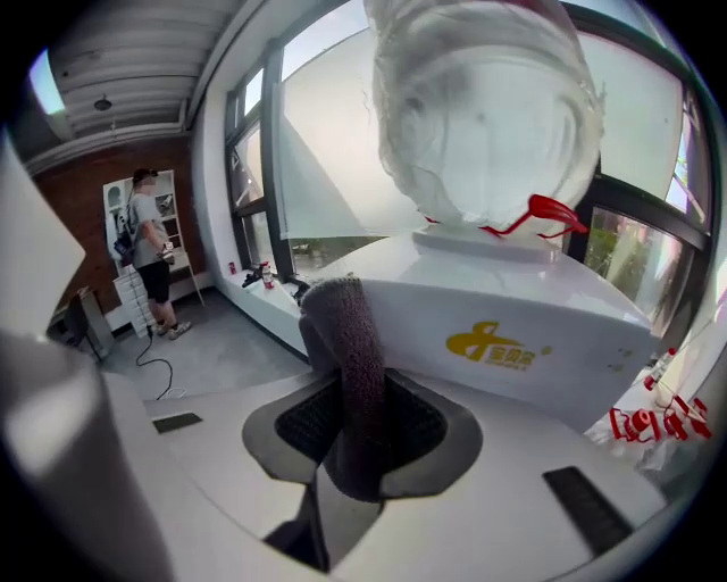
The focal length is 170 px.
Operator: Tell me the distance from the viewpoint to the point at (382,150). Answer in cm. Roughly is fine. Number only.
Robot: 17
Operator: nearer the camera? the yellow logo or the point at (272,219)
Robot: yellow logo
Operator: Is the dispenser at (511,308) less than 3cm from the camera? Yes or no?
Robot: no
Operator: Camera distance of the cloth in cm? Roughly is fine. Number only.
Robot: 9
